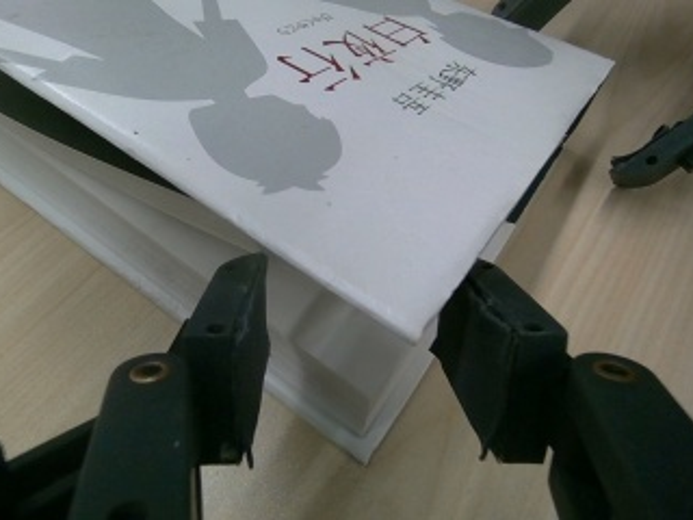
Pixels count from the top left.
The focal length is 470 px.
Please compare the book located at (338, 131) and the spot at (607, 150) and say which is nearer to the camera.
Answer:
book located at (338, 131)
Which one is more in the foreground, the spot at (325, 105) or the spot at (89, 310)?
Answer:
spot at (325, 105)
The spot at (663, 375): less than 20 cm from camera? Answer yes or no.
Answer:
yes
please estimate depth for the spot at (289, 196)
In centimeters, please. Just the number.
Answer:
7.7
